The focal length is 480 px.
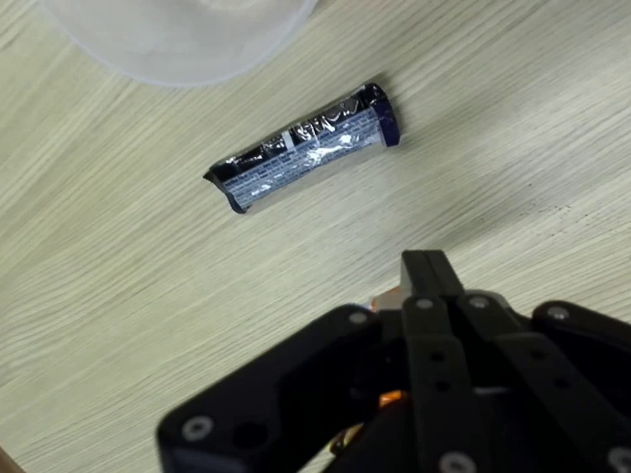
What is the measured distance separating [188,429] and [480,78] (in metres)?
0.310

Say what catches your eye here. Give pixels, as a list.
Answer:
- orange packet [391, 397]

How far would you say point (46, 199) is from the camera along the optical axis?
45.9 centimetres

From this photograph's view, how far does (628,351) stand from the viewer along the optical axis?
104mm

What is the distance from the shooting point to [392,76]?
0.339 metres

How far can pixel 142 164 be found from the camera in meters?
0.419

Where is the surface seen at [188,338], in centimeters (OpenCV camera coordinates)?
(-12.4, 10.0, 47.8)

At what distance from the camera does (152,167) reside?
0.418 m

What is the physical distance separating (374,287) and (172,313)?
0.202 m

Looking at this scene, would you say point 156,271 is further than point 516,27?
Yes

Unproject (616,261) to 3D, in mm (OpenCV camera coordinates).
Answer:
(223, 18, 345)

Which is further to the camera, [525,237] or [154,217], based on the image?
[154,217]

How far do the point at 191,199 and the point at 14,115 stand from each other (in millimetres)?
175

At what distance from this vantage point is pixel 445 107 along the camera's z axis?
0.337m

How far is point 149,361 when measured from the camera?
0.504 meters

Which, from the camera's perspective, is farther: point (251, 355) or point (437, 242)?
point (251, 355)

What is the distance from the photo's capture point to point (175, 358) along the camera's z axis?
49.3cm

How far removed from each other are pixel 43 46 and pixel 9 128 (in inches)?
3.40
